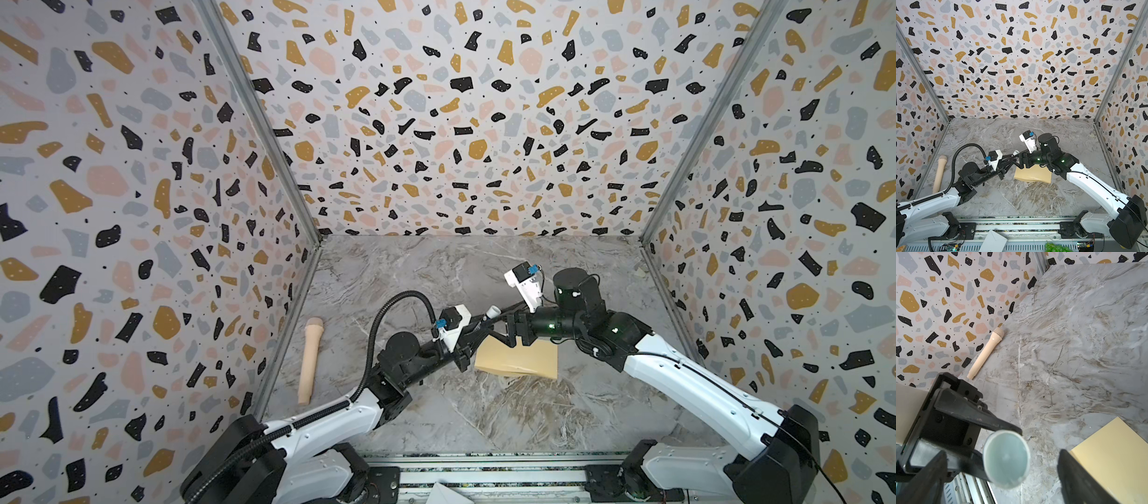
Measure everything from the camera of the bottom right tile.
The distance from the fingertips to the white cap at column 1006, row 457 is 0.005 meters.
